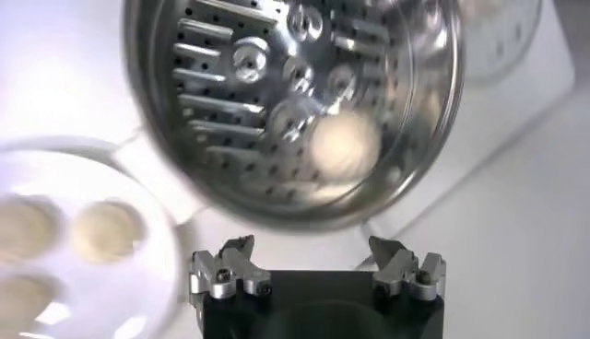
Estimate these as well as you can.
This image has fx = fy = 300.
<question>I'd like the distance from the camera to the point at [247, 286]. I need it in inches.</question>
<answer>5.8 in from the camera.</answer>
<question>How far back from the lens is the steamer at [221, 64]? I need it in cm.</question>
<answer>Estimated at 31.0 cm.</answer>
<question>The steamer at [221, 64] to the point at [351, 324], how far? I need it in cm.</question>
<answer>Roughly 27.4 cm.</answer>
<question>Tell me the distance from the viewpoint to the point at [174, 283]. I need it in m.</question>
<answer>The depth is 0.435 m.</answer>
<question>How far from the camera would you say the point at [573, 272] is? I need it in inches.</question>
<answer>Roughly 26.3 in from the viewpoint.</answer>
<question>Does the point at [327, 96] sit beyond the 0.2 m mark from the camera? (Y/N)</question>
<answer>Y</answer>
